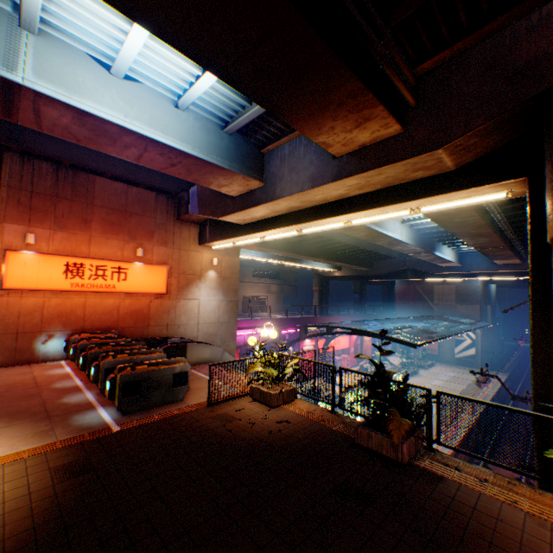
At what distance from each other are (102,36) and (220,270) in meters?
13.1

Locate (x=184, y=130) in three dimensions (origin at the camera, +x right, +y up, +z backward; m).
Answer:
(-2.91, 4.60, -8.73)

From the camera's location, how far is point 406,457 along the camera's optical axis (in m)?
5.39

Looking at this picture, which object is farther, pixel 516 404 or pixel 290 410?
pixel 516 404

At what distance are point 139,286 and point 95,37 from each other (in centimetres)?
1064

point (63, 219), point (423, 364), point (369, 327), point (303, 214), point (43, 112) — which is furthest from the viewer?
point (423, 364)

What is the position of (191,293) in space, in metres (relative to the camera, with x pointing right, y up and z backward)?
(-5.23, -1.04, -17.00)

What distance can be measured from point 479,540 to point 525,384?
46364 mm

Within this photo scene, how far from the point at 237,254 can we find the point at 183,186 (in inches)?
219

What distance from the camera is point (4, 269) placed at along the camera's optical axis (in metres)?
11.1

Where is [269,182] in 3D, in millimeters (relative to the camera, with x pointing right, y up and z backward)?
(-288, 3671, -10828)

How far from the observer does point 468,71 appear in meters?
6.23

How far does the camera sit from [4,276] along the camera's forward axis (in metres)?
11.1

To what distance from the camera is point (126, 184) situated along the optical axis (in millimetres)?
14586

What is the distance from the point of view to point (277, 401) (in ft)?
26.1

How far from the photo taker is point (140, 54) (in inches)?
279

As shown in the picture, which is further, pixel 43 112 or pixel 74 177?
pixel 74 177

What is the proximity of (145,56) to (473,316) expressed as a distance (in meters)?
47.9

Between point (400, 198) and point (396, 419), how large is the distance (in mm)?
6295

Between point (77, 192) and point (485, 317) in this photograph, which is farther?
point (485, 317)

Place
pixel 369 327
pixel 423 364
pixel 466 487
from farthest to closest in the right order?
pixel 423 364
pixel 369 327
pixel 466 487

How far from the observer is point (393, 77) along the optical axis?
6125 mm

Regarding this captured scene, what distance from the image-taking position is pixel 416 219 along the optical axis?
20.1 metres
